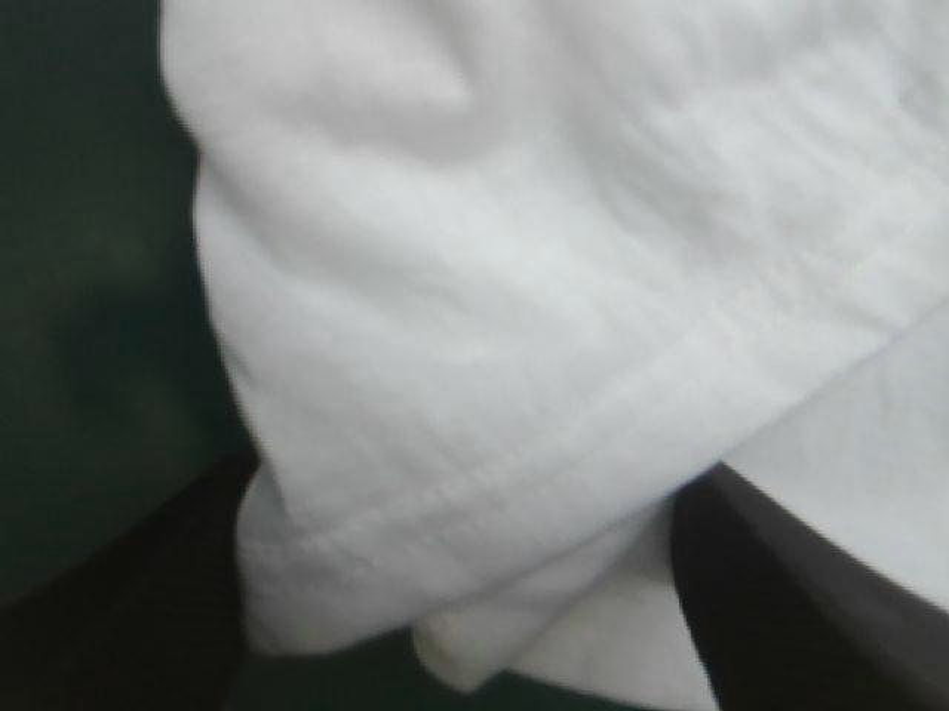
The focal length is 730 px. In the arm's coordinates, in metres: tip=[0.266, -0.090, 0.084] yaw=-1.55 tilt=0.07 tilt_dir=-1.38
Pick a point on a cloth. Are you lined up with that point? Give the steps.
Cloth: at (536, 255)
Going straight down, the gripper lands at: (478, 511)
Error right in the picture ≈ 0.010 m
Error up in the picture ≈ 0.043 m
Picture right, in the arm's axes = (cos(yaw), sin(yaw)) = (cos(-1.55), sin(-1.55)) = (0.021, -1.000)
Picture up, in the arm's axes = (-sin(yaw), cos(yaw)) = (1.000, 0.021)
Move = error right · picture right + error up · picture up = 0.010 · (0.021, -1.000) + 0.043 · (1.000, 0.021) = (0.043, -0.009) m
Goal = tip + move = (0.266, -0.090) + (0.043, -0.009) = (0.309, -0.099) m
Length of the move = √(0.043² + (-0.009)²) = 0.044 m
Lined up (within 0.02 m)? 0.044 ≥ 0.02, so no
